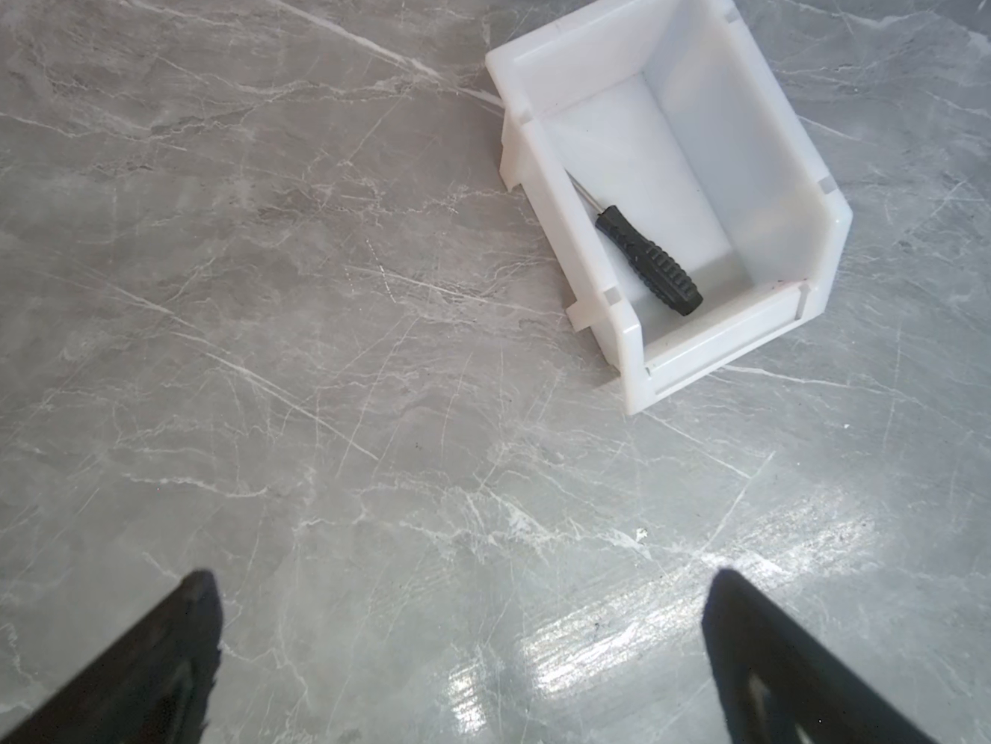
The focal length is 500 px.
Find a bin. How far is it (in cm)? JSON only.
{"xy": [722, 339], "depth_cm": 25.9}
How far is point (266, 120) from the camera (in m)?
0.32
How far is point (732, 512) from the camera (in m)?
0.29
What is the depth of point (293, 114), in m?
0.32
